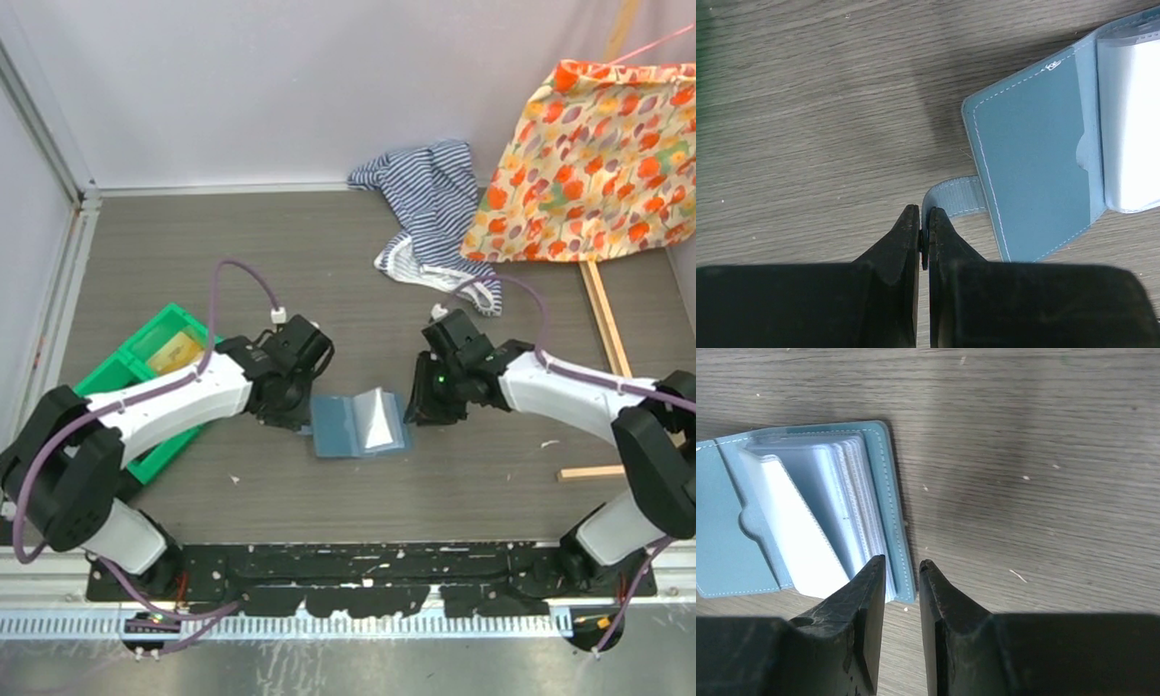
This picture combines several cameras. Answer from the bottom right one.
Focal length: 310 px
Does the sleeves at (814, 493) or point (1159, 445) sit farther from the camera?
=> The sleeves at (814, 493).
In the actual world, the sleeves at (814, 493) is how far from point (849, 633)? Report lengths in inches. No need to be exact.
=> 4 in.
How far off is point (1030, 521) from whoever took this picture? Report lengths in inches. No need to be exact.
=> 5 in.
How far is point (1018, 433) from me, looking through this camera? Report lengths in inches. No need to be exact.
=> 5 in.
depth of point (979, 494)
Report lengths in inches. No need to be exact.
=> 6 in.
which one is more distant point (849, 633) or point (1052, 395)
=> Point (1052, 395).
How far does the camera sit from point (1038, 406)? Report lengths in inches. No need to be exact.
=> 5 in.
If you measured straight from point (1159, 445) to point (1018, 433) with a ruler, what would you get? Report lengths in inches. No need to be exact.
=> 2 in.
